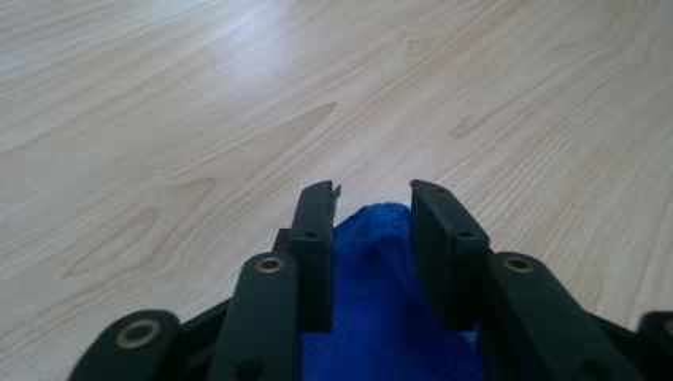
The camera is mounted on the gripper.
Q1. Which is nearer to us in this shot, the spot at pixel 308,169 or the spot at pixel 645,102?
A1. spot at pixel 308,169

Q2. Of the spot at pixel 94,207 and the spot at pixel 619,205, which one is farther from the camera?
A2. spot at pixel 619,205

Q3. The spot at pixel 237,177 vs the spot at pixel 167,73, which is nearer the lens?
A3. spot at pixel 237,177

Q4. Less than 3 in between the lens and the spot at pixel 551,213? Write 1 for yes and 0 for no.
A4. 0

